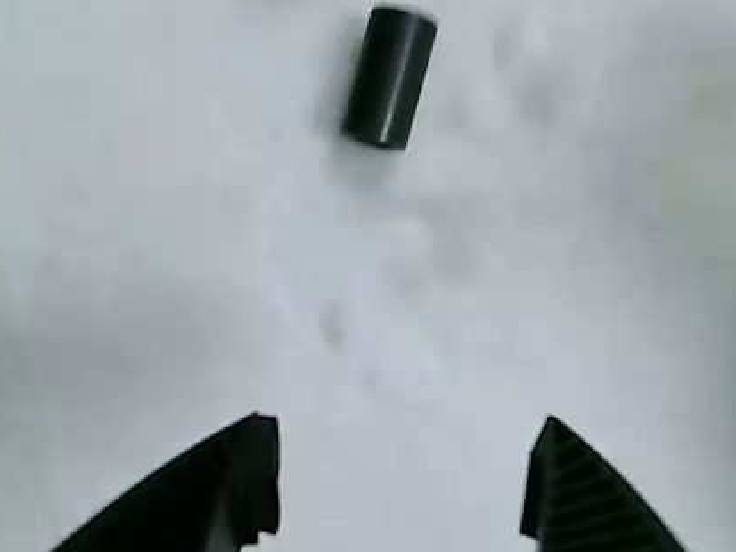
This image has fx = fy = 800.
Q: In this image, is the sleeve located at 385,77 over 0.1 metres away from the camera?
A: Yes.
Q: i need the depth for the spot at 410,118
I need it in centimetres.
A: Roughly 22.1 centimetres from the viewpoint.
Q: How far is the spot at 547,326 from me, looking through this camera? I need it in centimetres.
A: Roughly 22.8 centimetres from the viewpoint.
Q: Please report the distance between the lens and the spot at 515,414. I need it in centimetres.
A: The camera is 22.8 centimetres from the spot at 515,414.
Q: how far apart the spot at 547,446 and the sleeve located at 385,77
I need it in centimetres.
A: The distance is about 12.5 centimetres.
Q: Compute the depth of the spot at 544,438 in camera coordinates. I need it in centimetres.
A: Approximately 12.5 centimetres.
